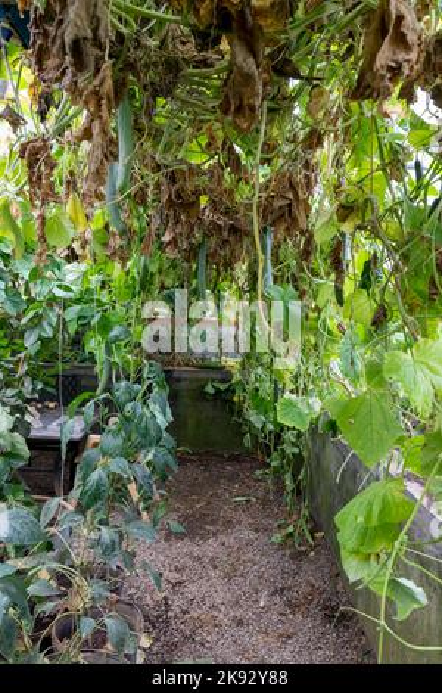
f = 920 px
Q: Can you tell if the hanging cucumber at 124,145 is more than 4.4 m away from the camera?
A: no
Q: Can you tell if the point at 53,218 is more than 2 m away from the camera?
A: yes
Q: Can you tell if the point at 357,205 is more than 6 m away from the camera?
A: no
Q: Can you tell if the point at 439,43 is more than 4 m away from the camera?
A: no
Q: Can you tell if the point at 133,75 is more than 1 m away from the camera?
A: yes
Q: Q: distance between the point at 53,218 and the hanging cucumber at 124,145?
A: approx. 735 mm
